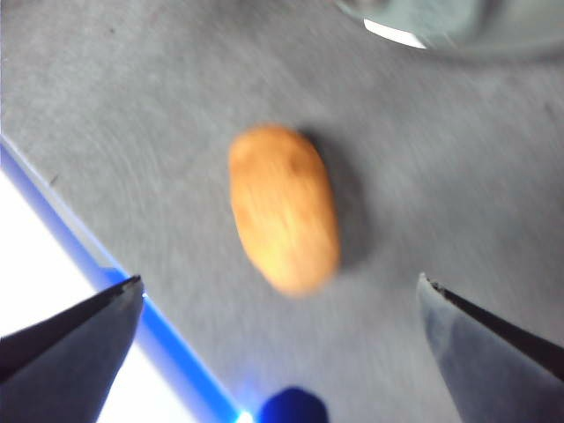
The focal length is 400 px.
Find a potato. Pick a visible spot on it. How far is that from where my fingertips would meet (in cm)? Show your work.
Where the fingertips would meet: at (288, 286), depth ≈ 13.4 cm
Potato: at (284, 207), depth ≈ 20.5 cm
Ahead = object depth - fingertip depth = 20.5 - 13.4 = 7.1 cm
Right of the fingertips ≈ -0.2 cm
Down from the fingertips ≈ -2.7 cm
Distance = √(ahead² + right² + down²) = √(7.1² + (-0.2)² + (-2.7)²) = 7.6 cm
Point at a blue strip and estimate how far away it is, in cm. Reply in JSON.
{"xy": [164, 337], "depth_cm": 27.3}
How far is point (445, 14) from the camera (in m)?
0.169
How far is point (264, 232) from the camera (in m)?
0.209
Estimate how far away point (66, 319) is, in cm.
9.5
